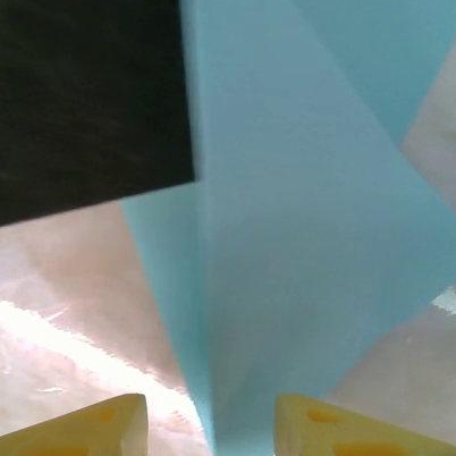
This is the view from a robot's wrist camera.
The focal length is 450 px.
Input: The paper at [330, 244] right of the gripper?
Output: Yes
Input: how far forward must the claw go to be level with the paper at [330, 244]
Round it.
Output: 3 cm
